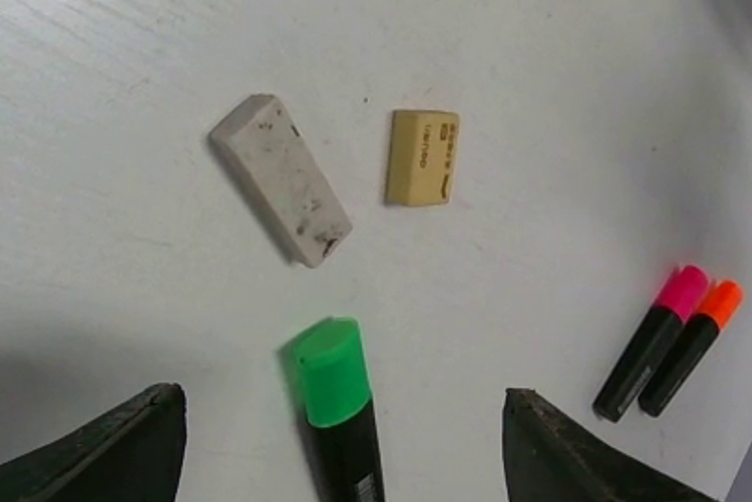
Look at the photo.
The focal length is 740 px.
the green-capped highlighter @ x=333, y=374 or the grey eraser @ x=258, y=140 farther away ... the green-capped highlighter
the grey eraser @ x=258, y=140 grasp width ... 2.2 cm
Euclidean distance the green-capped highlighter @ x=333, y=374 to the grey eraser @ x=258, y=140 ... 8.5 cm
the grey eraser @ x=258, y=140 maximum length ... 5.4 cm
